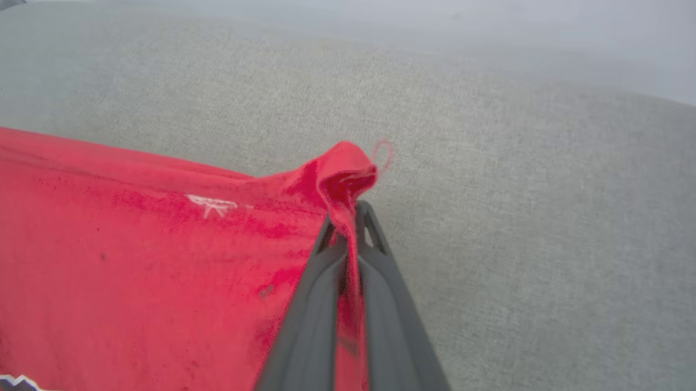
> Which object, the spot at (414, 166) or the spot at (460, 26), has more distance to the camera?
In terms of distance to the camera, between the spot at (414, 166) and the spot at (460, 26) the larger belongs to the spot at (460, 26).
> What is the distance between the camera and the spot at (67, 18)?
The photo places the spot at (67, 18) at a depth of 385 millimeters.
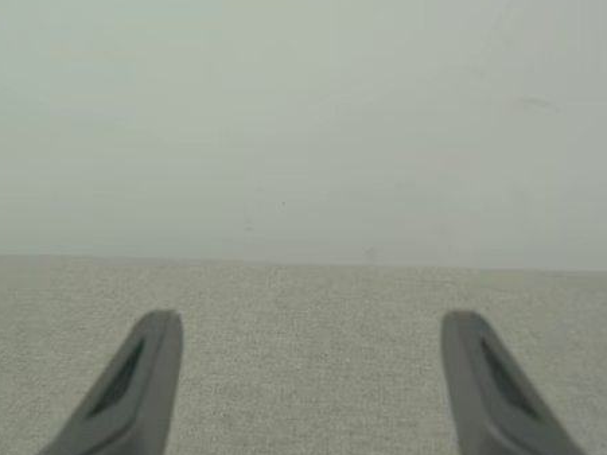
> Which object, the spot at (23, 415) or the spot at (580, 252), has more distance to the camera?
In terms of distance to the camera, between the spot at (23, 415) and the spot at (580, 252) the larger belongs to the spot at (580, 252).
> What is the distance between the camera and the spot at (168, 69)?
The photo places the spot at (168, 69) at a depth of 637 millimeters.
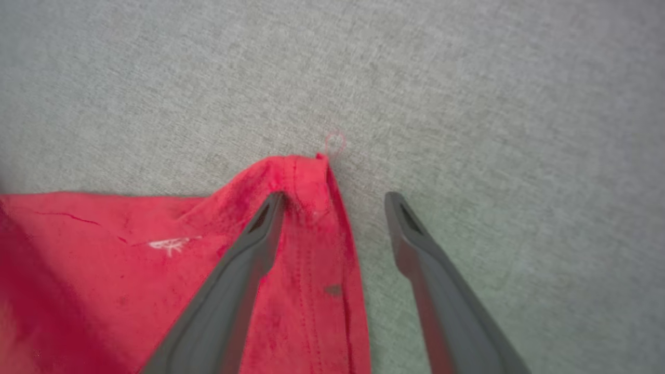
> Which object, the spot at (147, 169) or the spot at (592, 121), has more distance to the camera?
In terms of distance to the camera, between the spot at (147, 169) and the spot at (592, 121) the larger belongs to the spot at (147, 169).
> What is the distance between the camera and the spot at (293, 346)?
The photo places the spot at (293, 346) at a depth of 111 millimeters.
